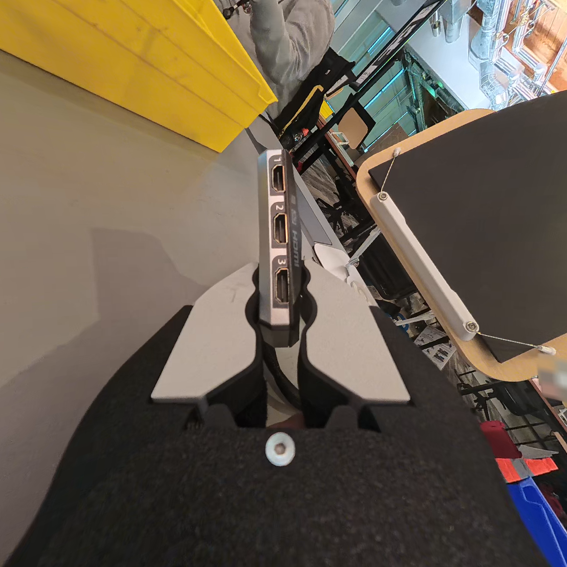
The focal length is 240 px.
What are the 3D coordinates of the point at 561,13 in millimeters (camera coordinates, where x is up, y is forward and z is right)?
(3385, 3040, 3466)

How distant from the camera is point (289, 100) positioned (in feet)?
3.71

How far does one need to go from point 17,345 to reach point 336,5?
22.996ft

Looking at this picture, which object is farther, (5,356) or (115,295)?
(115,295)

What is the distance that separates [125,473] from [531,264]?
1.353 feet

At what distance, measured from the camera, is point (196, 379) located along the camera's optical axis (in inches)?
2.62

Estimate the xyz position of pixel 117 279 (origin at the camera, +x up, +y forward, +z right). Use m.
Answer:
(0.002, 0.147, -0.103)

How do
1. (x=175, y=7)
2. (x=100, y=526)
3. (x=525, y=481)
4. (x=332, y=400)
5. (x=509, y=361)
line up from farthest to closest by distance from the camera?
1. (x=509, y=361)
2. (x=525, y=481)
3. (x=175, y=7)
4. (x=332, y=400)
5. (x=100, y=526)

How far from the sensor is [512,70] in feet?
11.15

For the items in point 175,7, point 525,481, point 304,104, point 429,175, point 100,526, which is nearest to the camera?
point 100,526

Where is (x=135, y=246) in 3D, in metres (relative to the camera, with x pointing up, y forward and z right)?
(0.025, 0.167, -0.104)

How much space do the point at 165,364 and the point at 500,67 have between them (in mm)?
5594

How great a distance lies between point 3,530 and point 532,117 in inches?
24.46

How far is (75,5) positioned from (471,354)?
0.47 m

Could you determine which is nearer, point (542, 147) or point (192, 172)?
point (192, 172)

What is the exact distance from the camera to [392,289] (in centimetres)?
167.9

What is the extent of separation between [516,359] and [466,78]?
577.0 centimetres

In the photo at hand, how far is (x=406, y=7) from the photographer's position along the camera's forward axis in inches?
173.31

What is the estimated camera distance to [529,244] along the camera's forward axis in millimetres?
298

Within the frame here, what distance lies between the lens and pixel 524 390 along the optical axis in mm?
3231

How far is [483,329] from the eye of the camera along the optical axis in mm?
276

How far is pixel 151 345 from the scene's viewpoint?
0.08 metres

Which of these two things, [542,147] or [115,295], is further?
[542,147]
